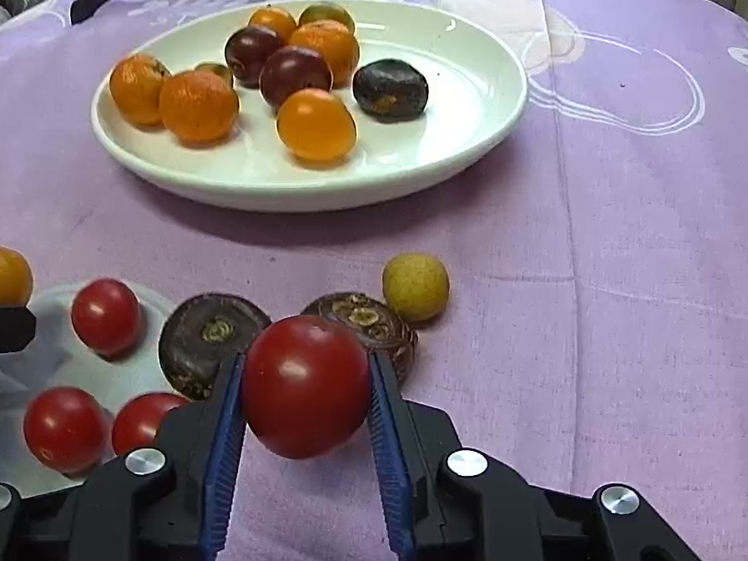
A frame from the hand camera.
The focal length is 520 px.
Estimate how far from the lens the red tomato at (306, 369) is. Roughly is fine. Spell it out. Ten centimetres
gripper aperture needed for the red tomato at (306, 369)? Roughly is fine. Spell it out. Three centimetres
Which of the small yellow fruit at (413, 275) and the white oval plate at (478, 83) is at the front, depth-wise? The small yellow fruit
